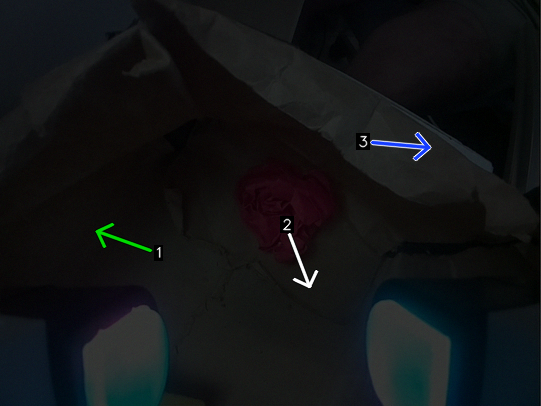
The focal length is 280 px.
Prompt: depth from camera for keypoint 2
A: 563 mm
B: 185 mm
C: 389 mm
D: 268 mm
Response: B

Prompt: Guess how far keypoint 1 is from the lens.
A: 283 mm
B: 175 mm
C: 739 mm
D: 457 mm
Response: B

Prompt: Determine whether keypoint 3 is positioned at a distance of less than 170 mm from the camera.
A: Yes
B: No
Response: A

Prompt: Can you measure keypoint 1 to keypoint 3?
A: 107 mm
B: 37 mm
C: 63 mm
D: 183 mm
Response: D

